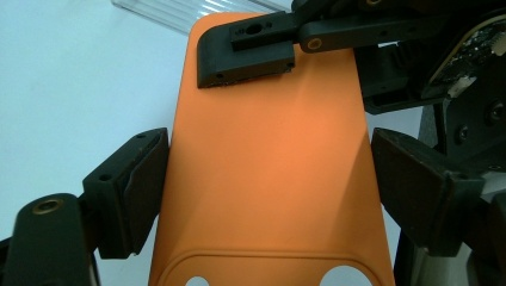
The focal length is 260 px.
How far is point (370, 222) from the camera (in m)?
0.081
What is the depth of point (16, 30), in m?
0.267
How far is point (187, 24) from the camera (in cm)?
29.1
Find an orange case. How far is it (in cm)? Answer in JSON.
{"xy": [271, 217], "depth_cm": 8.0}
